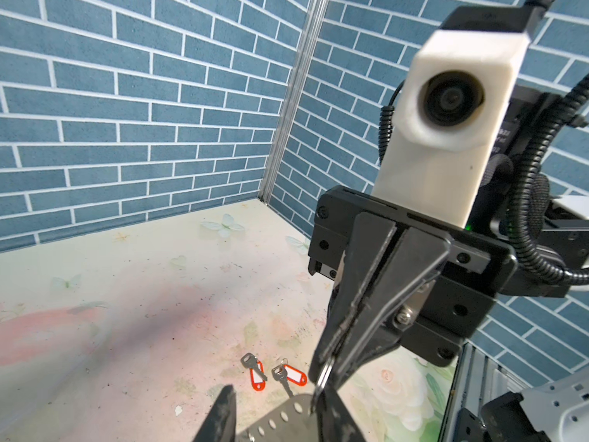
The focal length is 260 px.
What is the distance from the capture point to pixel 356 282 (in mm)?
108

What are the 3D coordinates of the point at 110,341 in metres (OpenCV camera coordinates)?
(-0.283, 0.173, 0.367)

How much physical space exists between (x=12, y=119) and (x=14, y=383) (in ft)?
1.168

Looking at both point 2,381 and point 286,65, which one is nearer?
point 2,381

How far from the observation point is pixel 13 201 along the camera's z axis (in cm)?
42.3

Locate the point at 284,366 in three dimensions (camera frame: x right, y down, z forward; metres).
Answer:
(-0.018, 0.237, 0.435)

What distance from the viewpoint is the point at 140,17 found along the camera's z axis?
452mm

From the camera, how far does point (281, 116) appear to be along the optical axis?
84.4 centimetres

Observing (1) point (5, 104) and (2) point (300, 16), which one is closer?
(1) point (5, 104)

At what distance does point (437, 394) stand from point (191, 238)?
61.0 cm

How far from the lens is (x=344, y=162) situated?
30.43 inches

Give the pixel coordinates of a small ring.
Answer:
(323, 382)

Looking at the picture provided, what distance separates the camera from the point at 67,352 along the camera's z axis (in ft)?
1.094

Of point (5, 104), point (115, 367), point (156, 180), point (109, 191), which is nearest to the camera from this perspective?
point (115, 367)

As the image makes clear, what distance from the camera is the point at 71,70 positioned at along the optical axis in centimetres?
41.1

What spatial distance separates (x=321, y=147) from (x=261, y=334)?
1.776ft

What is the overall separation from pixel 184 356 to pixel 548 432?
1.576 ft

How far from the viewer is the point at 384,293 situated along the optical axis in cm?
10.6
